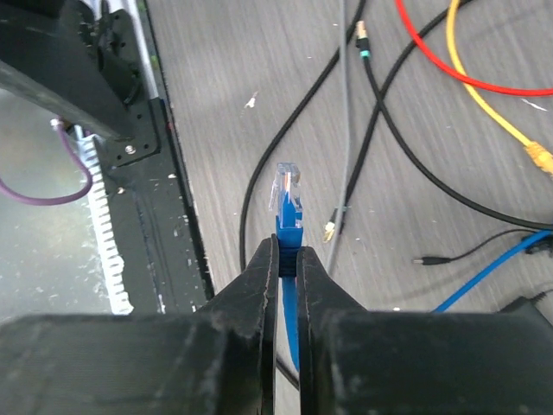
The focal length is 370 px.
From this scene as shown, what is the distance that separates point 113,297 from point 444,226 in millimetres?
396

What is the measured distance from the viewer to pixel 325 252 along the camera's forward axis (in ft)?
1.311

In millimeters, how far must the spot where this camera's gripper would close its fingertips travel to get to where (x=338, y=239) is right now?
255

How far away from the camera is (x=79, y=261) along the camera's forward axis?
0.492 m

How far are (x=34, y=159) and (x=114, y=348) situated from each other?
59.6 centimetres

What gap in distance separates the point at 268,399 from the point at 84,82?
0.499ft

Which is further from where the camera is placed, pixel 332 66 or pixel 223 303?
pixel 332 66

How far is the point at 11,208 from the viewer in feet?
1.755

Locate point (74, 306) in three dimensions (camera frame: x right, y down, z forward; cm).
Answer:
(-25.7, 12.7, 48.9)

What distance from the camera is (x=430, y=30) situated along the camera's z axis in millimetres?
382

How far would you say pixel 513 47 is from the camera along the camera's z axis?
35.6 cm

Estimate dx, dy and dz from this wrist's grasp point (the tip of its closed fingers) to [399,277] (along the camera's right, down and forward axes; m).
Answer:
(0.120, 0.055, 0.225)

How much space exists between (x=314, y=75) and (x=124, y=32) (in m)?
0.261

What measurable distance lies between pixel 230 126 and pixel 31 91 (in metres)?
0.307

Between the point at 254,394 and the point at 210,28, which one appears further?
the point at 210,28

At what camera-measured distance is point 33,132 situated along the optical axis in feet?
1.753

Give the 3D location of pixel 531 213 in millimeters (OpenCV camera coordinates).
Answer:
(245, 5, 341)

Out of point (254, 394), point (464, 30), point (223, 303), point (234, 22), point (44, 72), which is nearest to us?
point (254, 394)

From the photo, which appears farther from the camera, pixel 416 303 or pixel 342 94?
pixel 342 94

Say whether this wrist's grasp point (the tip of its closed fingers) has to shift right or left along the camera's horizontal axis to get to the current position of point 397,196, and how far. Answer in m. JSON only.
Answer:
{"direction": "right", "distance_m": 0.121}

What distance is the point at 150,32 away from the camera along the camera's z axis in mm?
488

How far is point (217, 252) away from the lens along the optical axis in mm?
437

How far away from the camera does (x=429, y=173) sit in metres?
0.370

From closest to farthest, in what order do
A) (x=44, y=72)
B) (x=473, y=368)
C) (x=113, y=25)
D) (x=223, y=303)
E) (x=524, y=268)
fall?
(x=473, y=368) → (x=223, y=303) → (x=44, y=72) → (x=524, y=268) → (x=113, y=25)

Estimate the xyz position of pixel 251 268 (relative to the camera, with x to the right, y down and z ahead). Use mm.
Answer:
(-7, 18, 110)

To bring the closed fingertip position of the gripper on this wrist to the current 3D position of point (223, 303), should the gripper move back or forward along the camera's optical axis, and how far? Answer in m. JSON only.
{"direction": "back", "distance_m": 0.063}

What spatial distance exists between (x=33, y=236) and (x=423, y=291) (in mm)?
502
